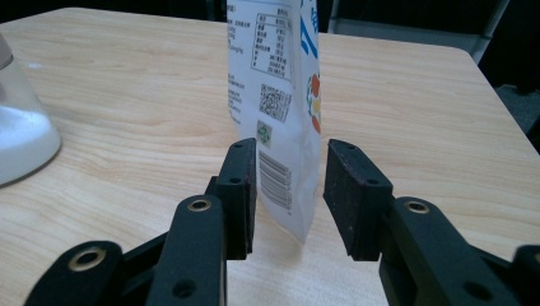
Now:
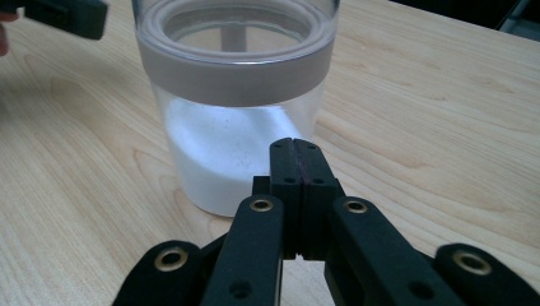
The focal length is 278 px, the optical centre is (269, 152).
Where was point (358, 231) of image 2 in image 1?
on the gripper
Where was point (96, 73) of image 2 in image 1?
out of view
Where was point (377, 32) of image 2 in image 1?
[168, 43]
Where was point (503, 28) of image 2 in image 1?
[330, 27]
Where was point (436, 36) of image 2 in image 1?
[216, 38]
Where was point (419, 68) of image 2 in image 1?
[191, 62]
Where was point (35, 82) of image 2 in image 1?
out of view
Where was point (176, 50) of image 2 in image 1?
out of view
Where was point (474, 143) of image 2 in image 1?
[209, 100]
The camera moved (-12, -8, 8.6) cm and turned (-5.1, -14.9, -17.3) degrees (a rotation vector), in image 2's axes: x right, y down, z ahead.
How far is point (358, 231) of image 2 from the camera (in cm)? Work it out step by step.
In image 1: it moves with the camera, so can't triangulate
Depth by eye ≈ 6.3 cm
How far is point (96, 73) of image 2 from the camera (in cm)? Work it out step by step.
In image 1: out of view, so can't triangulate
Depth by eye ≈ 24.6 cm
